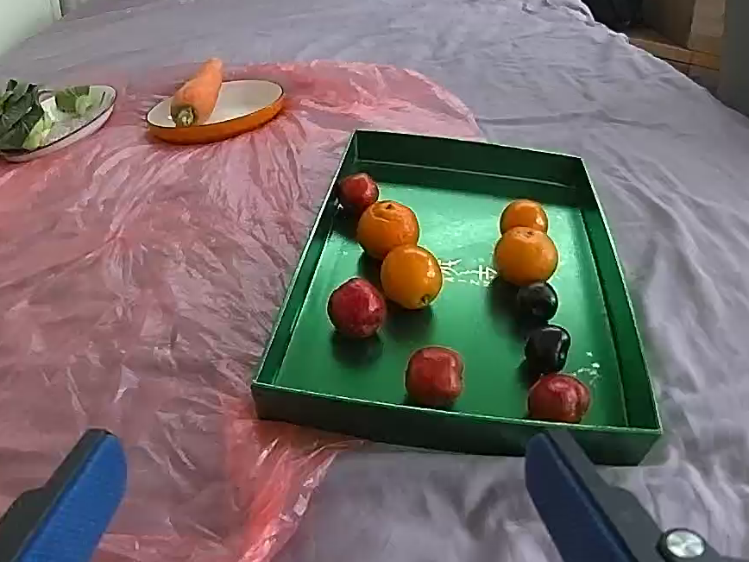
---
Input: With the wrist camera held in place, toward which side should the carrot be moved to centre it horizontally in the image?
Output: Right
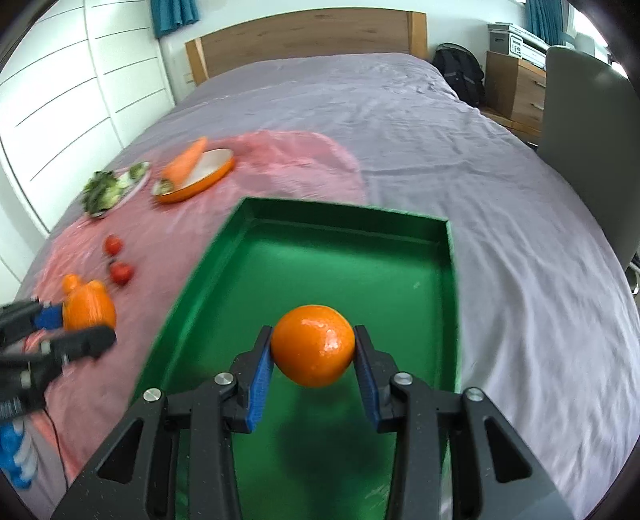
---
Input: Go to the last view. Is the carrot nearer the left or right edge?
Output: Left
